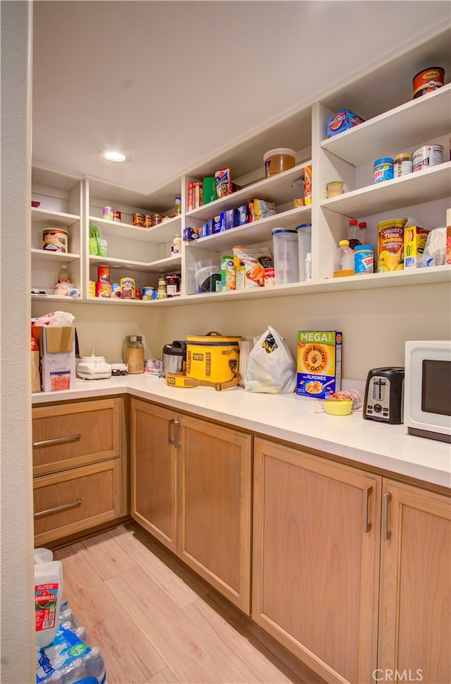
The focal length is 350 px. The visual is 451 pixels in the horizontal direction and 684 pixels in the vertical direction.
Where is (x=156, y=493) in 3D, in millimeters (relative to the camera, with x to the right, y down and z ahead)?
(-385, 837, 1944)

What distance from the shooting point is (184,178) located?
2281 mm

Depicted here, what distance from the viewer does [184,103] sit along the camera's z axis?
1572 millimetres

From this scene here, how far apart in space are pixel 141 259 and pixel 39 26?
6.10 feet

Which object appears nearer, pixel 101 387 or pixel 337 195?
pixel 337 195

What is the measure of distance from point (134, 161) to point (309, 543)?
2.17 m

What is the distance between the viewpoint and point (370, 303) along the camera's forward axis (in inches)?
65.6

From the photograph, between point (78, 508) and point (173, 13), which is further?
point (78, 508)

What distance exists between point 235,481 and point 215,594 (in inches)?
26.7

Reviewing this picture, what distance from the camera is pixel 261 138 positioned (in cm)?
181

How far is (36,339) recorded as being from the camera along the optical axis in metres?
1.96

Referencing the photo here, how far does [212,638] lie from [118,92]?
7.58 ft

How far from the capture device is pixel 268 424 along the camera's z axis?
1288mm

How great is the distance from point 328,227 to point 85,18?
3.79ft

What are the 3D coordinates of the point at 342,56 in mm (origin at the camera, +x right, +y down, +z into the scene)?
(437, -1063, 1305)

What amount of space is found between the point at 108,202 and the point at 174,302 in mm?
977

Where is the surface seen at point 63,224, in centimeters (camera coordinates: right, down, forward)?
(-118, -85, 255)

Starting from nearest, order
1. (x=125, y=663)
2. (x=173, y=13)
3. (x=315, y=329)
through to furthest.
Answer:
(x=173, y=13)
(x=125, y=663)
(x=315, y=329)

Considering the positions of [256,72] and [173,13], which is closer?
[173,13]

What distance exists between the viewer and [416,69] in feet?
4.36

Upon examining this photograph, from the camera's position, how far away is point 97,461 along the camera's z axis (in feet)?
6.86

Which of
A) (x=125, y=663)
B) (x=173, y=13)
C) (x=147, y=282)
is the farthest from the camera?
(x=147, y=282)

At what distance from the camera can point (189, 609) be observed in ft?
5.18
